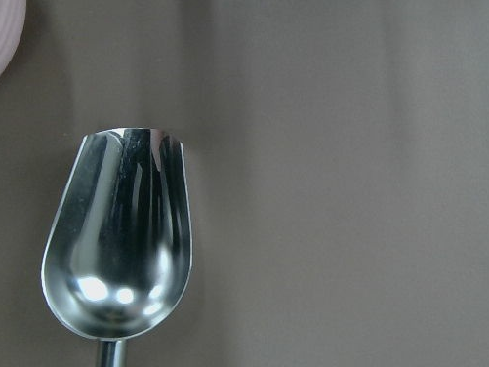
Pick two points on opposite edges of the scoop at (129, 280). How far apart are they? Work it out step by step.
Real size ≈ 9.5 cm
Endpoints: (44, 255), (181, 296)
Apparent size = √((181 - 44)² + (296 - 255)²) = 143 px
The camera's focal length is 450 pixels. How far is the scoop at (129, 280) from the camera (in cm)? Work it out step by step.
Depth = focal length · real size / apparent size = 450 · 9.5 / 143 = 29.9 cm
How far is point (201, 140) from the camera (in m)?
0.341
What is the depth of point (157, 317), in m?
0.299
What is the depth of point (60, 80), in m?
0.340
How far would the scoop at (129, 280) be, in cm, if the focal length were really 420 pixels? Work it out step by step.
Depth = focal length · real size / apparent size = 420 · 9.5 / 143 = 27.9 cm
